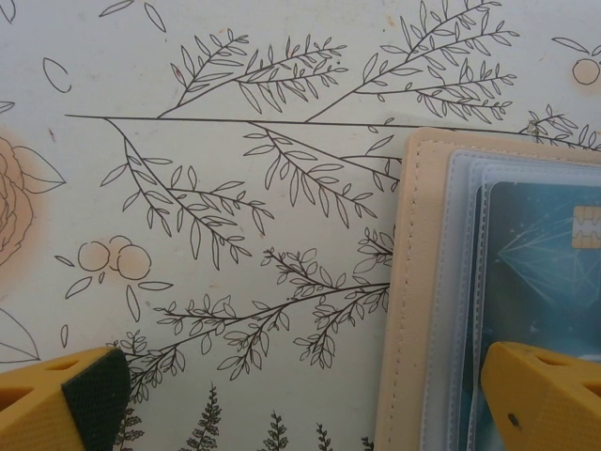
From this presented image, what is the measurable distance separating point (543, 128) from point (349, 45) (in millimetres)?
62

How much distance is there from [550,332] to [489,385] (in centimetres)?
2.0

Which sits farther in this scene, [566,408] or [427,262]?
[427,262]

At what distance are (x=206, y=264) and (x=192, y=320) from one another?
1.5 cm

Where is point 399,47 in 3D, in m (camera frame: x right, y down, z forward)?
(0.030, -0.051, 0.106)

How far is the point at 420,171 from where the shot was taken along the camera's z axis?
9.6 cm

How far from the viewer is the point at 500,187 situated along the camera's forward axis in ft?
0.30

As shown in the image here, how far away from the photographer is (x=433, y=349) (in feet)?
0.32

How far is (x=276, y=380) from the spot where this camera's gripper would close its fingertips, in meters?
0.01

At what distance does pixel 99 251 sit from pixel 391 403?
0.09 m

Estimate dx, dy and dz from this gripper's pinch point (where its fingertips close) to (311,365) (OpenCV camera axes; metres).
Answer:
(0.002, 0.003, 0.007)

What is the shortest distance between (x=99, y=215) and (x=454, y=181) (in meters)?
0.09

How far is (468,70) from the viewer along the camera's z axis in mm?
107

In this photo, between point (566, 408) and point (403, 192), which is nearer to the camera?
point (566, 408)

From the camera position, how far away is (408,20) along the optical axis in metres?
0.11

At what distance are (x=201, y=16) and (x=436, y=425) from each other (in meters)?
0.13

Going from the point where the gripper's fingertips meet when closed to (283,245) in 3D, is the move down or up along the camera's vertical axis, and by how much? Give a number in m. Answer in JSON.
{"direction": "up", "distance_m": 0.029}

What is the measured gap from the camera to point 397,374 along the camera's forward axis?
0.328 feet

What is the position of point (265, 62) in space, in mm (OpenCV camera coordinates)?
(-9, -46, 103)

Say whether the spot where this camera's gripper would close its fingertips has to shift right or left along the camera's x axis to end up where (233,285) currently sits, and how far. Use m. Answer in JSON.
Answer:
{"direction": "left", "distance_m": 0.019}

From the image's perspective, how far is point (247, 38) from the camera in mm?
103

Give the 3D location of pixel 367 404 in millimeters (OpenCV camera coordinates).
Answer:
(19, 49, 101)

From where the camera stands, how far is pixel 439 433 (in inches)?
3.85

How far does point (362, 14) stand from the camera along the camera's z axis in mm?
106
